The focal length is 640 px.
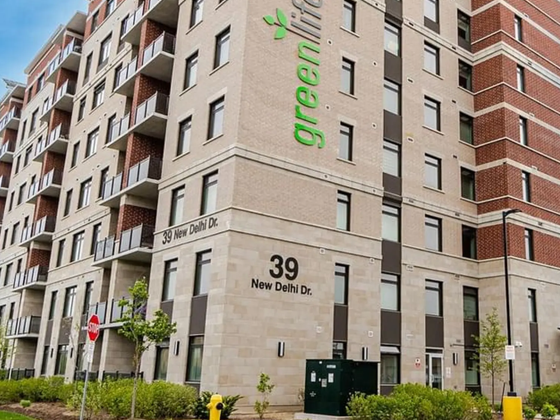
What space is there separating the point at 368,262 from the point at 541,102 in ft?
54.6

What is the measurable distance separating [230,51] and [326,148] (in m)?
5.66

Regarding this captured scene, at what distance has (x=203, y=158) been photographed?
1071 inches

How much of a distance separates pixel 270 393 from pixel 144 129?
1547cm

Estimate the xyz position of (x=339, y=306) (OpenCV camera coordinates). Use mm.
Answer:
(2575, 4015, 26724)

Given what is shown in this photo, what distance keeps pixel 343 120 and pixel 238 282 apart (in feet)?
30.9

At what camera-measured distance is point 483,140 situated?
114 ft

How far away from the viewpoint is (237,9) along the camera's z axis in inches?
1082

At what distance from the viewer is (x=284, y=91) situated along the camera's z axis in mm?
27027

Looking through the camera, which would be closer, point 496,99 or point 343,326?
point 343,326

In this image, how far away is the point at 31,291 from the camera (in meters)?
45.8

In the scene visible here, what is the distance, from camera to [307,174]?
88.0 ft

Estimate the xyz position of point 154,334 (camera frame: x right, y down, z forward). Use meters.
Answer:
(-4.00, 4.10, 21.89)

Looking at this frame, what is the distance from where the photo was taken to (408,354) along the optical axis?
2850 cm

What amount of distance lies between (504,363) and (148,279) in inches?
690

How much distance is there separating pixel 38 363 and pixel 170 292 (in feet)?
63.3

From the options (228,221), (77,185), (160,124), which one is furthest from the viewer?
(77,185)

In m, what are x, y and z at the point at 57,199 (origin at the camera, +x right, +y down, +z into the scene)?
(-15.38, -0.72, 48.04)

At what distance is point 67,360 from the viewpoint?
1456 inches

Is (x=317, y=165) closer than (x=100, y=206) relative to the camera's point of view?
Yes

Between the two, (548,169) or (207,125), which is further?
(548,169)

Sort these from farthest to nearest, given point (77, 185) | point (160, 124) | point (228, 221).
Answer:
point (77, 185)
point (160, 124)
point (228, 221)

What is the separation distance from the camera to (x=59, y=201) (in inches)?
1815
